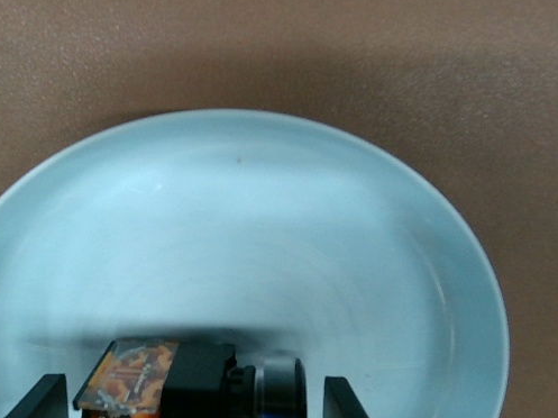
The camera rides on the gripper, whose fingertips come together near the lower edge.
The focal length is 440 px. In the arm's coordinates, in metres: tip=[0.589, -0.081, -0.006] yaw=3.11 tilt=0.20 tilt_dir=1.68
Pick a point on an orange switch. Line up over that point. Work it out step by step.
Orange switch: pixel (185, 411)
Going straight down, the gripper lands at: (195, 397)
Error right in the picture ≈ -0.001 m
Error up in the picture ≈ 0.023 m (as if seen from straight overhead; perspective puts the point's pixel below the landing spot)
Picture right, in the arm's axes = (cos(yaw), sin(yaw)) = (cos(3.11), sin(3.11)) = (-1.000, 0.032)
Picture up, in the arm's axes = (-sin(yaw), cos(yaw)) = (-0.032, -1.000)
Move = error right * picture right + error up * picture up = -0.001 * (-1.000, 0.032) + 0.023 * (-0.032, -1.000) = (0.000, -0.023) m
Goal = tip + move = (0.589, -0.081) + (0.000, -0.023) = (0.589, -0.104) m
Distance to move = sqrt(0.000^2 + (-0.023)^2) = 0.023 m
Lined up already (within 0.02 m)? 0.023 >= 0.02, so no
